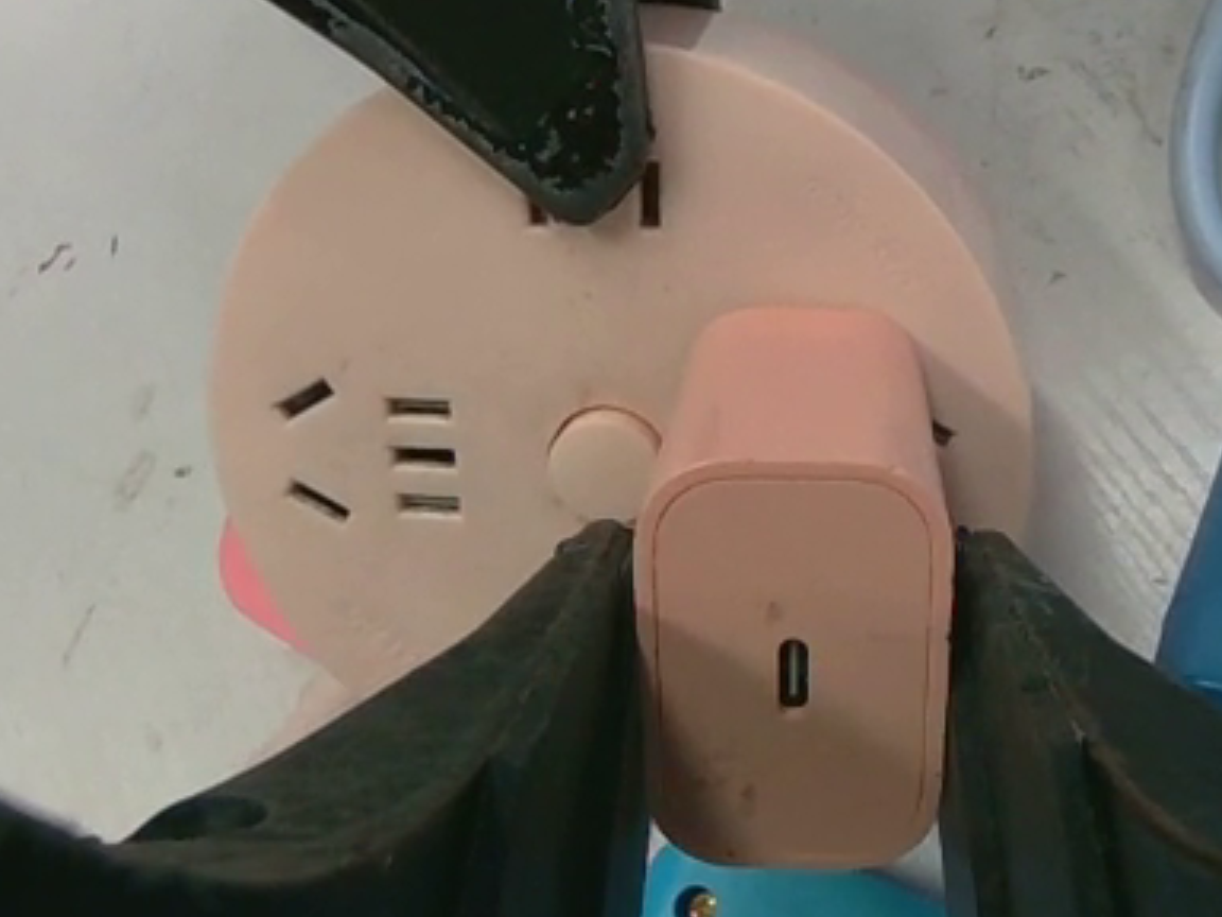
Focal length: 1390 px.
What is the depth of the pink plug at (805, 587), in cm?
11.8
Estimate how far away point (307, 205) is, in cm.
15.6
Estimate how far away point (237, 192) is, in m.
0.29
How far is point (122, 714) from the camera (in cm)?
25.0
